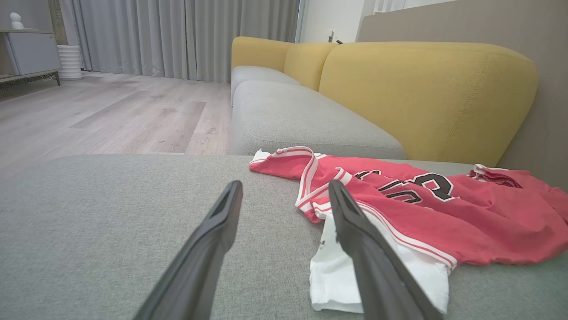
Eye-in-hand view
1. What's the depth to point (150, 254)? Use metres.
around 0.191 metres
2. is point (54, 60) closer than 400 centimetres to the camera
yes
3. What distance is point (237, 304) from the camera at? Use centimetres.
around 16.3 centimetres
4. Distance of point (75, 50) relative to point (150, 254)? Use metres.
around 3.288 metres
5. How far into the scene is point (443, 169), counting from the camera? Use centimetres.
around 47.3 centimetres
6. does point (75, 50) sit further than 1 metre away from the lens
yes
